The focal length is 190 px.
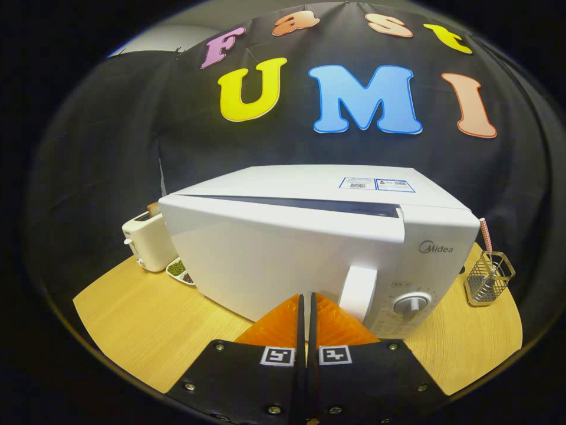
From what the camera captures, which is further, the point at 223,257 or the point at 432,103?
the point at 432,103

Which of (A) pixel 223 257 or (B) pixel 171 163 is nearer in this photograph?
(A) pixel 223 257

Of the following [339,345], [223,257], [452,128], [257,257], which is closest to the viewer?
[339,345]

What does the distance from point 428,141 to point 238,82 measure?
2.454 ft

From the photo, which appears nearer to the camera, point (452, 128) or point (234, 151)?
point (452, 128)

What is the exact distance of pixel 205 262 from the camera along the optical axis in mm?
238

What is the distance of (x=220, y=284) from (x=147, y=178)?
94.3 cm

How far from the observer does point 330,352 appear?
0.194 feet

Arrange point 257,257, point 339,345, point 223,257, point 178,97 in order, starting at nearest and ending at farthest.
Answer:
point 339,345
point 257,257
point 223,257
point 178,97

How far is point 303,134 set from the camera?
0.588 meters

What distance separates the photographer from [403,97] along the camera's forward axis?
0.399 m

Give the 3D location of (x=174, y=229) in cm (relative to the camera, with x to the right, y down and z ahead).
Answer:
(-16.0, 2.6, 25.1)

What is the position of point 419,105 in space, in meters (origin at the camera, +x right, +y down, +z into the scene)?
(0.392, -0.385, 0.386)

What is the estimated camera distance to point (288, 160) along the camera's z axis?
0.645 meters

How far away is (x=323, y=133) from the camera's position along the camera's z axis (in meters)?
0.560

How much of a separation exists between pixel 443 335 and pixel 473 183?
527 mm

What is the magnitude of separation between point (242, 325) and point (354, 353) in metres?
0.282

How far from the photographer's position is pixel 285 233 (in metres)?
0.143

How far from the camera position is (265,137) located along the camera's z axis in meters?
0.646

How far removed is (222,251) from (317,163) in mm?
500

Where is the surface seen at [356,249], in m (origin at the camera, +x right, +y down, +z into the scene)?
(0.049, 0.029, 0.121)

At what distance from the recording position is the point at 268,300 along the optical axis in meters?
0.203

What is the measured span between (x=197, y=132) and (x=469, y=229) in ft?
3.114
